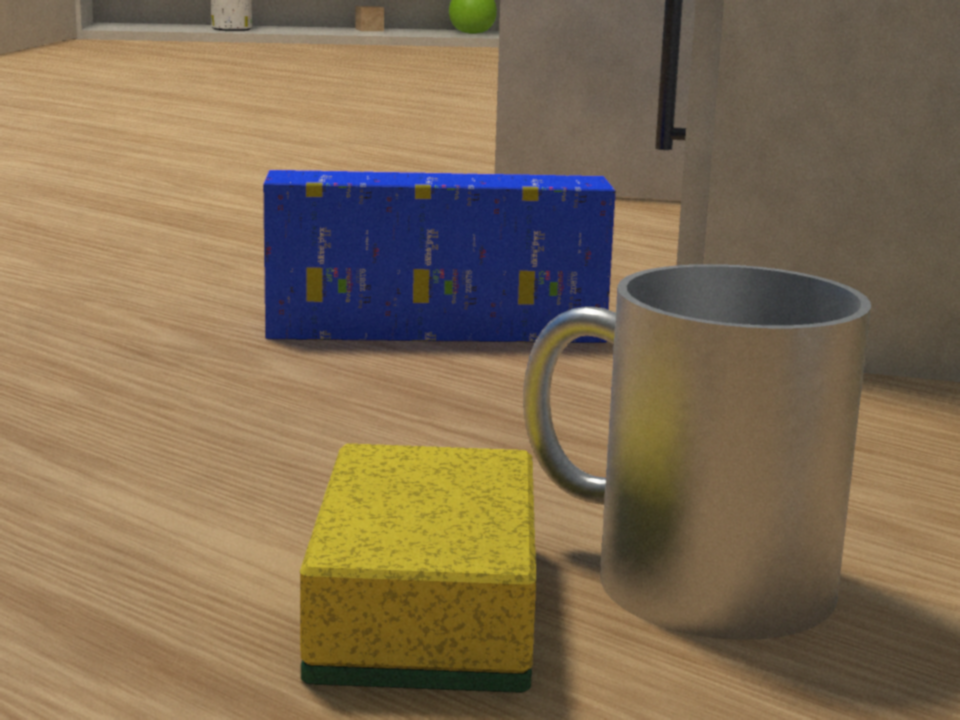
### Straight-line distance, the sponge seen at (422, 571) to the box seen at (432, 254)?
358 millimeters

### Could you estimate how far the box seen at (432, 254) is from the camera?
758 millimeters

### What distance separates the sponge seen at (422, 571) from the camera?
419 millimeters

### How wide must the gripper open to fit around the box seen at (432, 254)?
88 millimeters

